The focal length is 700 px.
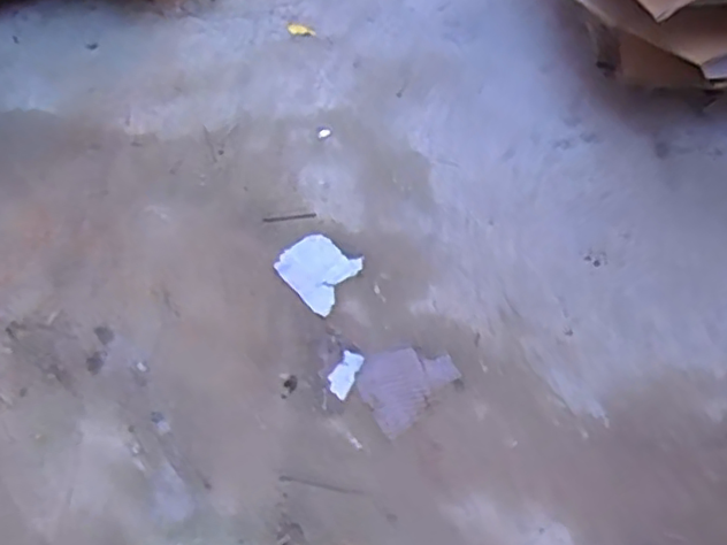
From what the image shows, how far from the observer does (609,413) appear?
76.2cm

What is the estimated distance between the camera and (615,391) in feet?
2.557

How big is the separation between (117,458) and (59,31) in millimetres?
868

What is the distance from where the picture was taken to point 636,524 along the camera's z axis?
0.689 m

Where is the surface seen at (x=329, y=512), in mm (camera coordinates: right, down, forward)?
(-32, 226, 663)

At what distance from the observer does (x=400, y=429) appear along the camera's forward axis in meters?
0.730

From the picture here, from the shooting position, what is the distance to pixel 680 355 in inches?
32.25

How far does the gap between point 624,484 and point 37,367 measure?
61.5cm

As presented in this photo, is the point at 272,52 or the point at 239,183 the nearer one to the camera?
the point at 239,183

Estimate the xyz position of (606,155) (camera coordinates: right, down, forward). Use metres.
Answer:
(0.359, -0.173, 1.065)

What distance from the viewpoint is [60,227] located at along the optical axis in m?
0.872

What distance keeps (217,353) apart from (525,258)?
0.403 metres

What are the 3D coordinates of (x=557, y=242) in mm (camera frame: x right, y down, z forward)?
(252, -40, 933)

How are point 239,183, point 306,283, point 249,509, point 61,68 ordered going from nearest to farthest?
point 249,509 < point 306,283 < point 239,183 < point 61,68

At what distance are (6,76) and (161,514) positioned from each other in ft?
2.656

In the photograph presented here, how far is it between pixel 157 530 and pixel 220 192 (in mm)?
462

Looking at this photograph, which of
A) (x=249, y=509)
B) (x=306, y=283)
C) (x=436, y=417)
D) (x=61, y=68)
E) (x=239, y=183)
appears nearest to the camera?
(x=249, y=509)

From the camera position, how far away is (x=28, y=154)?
0.973m

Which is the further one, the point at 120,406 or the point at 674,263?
the point at 674,263

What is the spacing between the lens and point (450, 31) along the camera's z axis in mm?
1291

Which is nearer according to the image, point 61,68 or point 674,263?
point 674,263

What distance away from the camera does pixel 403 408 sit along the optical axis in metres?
0.746

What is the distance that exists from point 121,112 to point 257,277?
0.402 m
